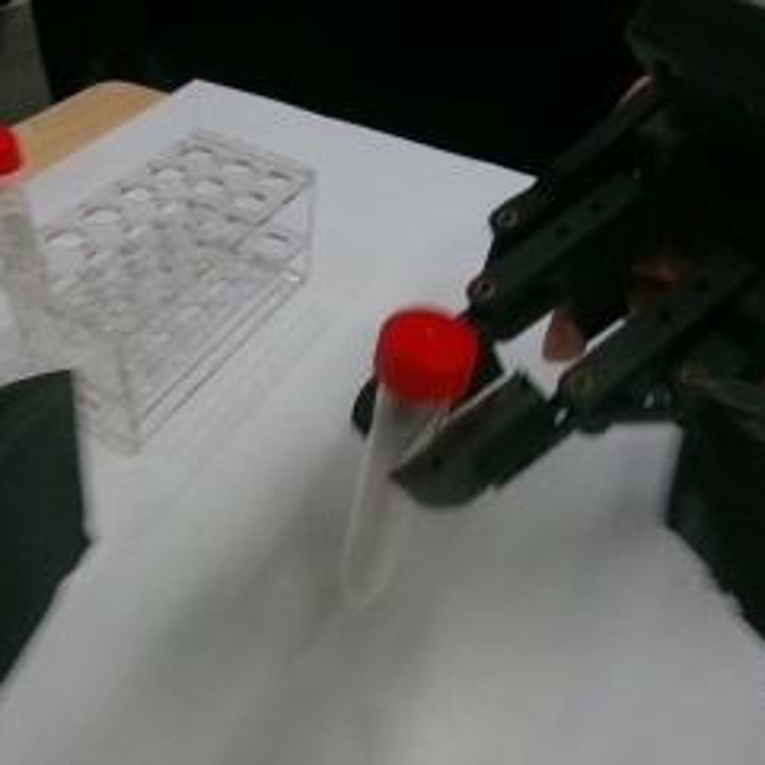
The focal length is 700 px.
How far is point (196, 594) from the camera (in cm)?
26.9
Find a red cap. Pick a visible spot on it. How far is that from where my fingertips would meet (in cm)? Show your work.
Where the fingertips would meet: at (371, 429), depth ≈ 11.4 cm
Red cap: at (428, 339), depth ≈ 14.6 cm
Forward = object depth − fingertip depth = 14.6 − 11.4 = 3.2 cm
Right of the fingertips ≈ 1.5 cm
Down from the fingertips ≈ -1.7 cm
Total distance = √(forward² + right² + down²) = √(3.2² + 1.5² + (-1.7)²) = 3.9 cm
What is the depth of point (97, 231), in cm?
31.3
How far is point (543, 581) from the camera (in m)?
0.280
